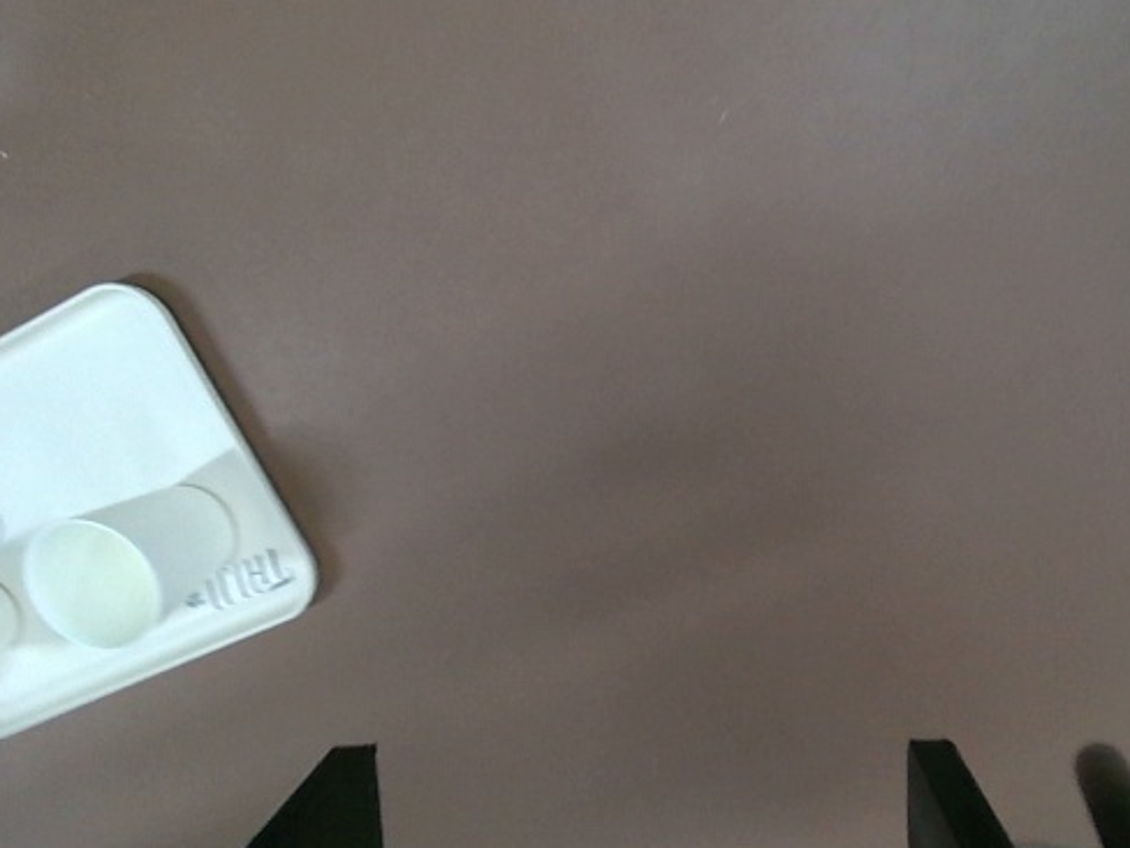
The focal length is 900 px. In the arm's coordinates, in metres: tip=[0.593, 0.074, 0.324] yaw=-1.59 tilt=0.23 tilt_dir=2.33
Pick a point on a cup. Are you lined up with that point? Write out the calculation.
Cup: pixel (107, 571)
Going straight down, the gripper lands at: (773, 377)
Offset right in the image ≈ -0.356 m
Offset up in the image ≈ -0.099 m
Image right, in the arm's axes = (cos(yaw), sin(yaw)) = (cos(-1.59), sin(-1.59)) = (-0.019, -1.000)
Image up, in the arm's axes = (-sin(yaw), cos(yaw)) = (1.000, -0.019)
Move = offset right · image right + offset up · image up = -0.356 · (-0.019, -1.000) + (-0.099) · (1.000, -0.019) = (-0.092, 0.358) m
New position = tip + move = (0.593, 0.074) + (-0.092, 0.358) = (0.501, 0.432) m
Length of the move = √((-0.092)² + 0.358²) = 0.370 m
Lined up (within 0.02 m)? 0.370 ≥ 0.02, so no
